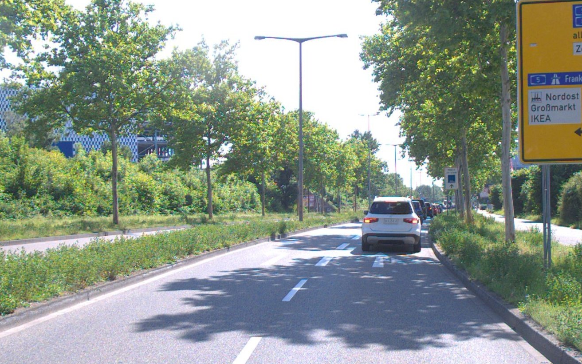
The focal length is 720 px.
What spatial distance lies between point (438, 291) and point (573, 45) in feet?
17.9

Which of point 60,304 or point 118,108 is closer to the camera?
point 60,304

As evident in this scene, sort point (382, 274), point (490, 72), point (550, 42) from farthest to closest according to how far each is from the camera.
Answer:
point (490, 72) > point (382, 274) > point (550, 42)

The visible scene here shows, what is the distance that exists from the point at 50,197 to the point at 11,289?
4739 centimetres

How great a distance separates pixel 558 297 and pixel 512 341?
185 cm

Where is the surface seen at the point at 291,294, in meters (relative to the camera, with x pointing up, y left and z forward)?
(-1.80, 0.00, 11.97)

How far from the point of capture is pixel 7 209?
47211 mm

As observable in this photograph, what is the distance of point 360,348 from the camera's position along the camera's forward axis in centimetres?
759

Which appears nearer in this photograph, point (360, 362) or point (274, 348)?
point (360, 362)

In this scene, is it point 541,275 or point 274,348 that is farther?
point 541,275

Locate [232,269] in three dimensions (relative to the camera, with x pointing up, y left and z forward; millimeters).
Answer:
(-1883, 1316, 16263)

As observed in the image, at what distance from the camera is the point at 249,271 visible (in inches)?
618

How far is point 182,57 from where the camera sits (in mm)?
38495

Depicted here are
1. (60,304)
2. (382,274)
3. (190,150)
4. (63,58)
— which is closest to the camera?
(60,304)

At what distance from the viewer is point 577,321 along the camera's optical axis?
7177 millimetres

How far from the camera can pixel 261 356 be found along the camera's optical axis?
7.28 metres

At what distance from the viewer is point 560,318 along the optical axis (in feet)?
24.7

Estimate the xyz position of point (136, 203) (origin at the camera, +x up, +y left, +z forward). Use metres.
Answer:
(-1.91, 13.95, 65.91)

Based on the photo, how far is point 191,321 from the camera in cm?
932

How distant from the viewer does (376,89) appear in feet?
109

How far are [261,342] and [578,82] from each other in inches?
355

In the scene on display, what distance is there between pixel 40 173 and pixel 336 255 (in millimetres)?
37706

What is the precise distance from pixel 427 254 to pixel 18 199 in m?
37.7
